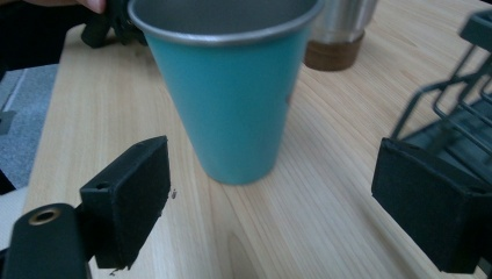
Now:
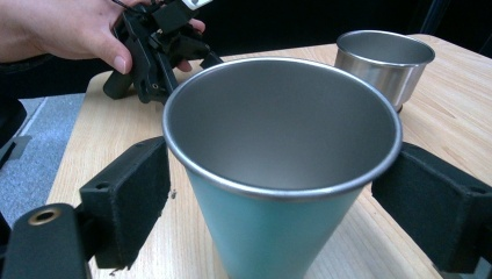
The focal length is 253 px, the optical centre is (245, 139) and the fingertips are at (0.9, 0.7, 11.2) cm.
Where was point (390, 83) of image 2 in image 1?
[351, 8]
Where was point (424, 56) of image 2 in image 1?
out of view
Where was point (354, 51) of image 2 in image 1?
out of view
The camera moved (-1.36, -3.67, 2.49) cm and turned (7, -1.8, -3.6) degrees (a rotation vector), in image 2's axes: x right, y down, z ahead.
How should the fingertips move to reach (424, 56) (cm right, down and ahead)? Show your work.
Same point in image 1: out of view, so can't triangulate
Depth ≈ 21.2 cm
Right of the camera = (x - centre x) · depth / focal length = (424 - 245) · 21.2 / 253 = 15.0 cm
Down from the camera = (y - centre y) · depth / focal length = (56 - 139) · 21.2 / 253 = -7.0 cm
From the fingertips = (right, down, depth) - fingertips = (15.0, -7.0, 21.2) - (0.9, 0.7, 11.2) = (14.1, -7.7, 10.0) cm
Would the fingertips close on that exact spot? no
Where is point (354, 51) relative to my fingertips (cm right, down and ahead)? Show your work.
Same point in image 1: out of view, so can't triangulate
Depth ≈ 24.3 cm
Right of the camera = (x - centre x) · depth / focal length = (354 - 245) · 24.3 / 253 = 10.5 cm
Down from the camera = (y - centre y) · depth / focal length = (51 - 139) · 24.3 / 253 = -8.5 cm
From the fingertips = (right, down, depth) - fingertips = (10.5, -8.5, 24.3) - (0.9, 0.7, 11.2) = (9.6, -9.2, 13.1) cm
Would the fingertips close on that exact spot? no
